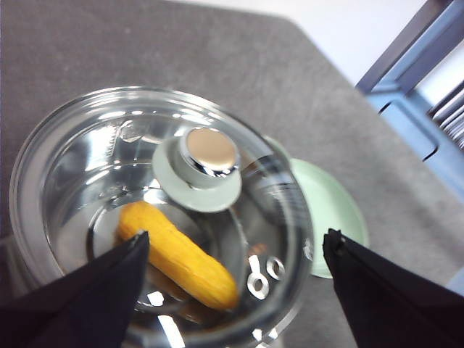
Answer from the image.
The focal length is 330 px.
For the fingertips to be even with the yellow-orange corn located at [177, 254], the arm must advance 0.131 metres.
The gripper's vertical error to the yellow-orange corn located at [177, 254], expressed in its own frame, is 0.095 metres down.
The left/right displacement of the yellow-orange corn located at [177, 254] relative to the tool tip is 0.052 metres to the left.
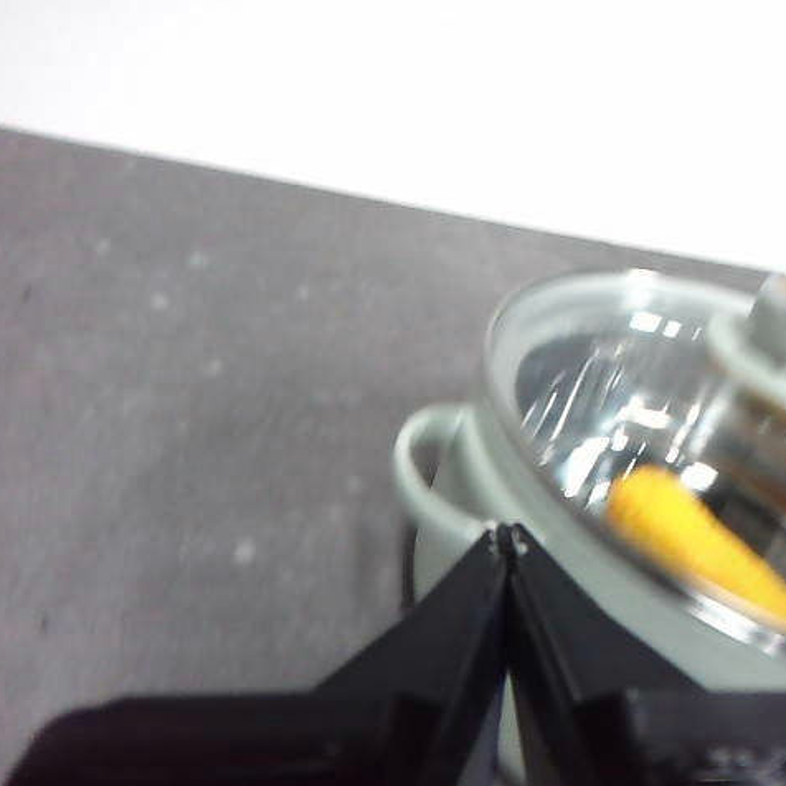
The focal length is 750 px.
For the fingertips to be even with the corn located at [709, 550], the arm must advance 0.159 metres.
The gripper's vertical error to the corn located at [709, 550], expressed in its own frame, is 0.100 metres down.
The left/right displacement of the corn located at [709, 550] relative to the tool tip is 0.086 metres to the right.
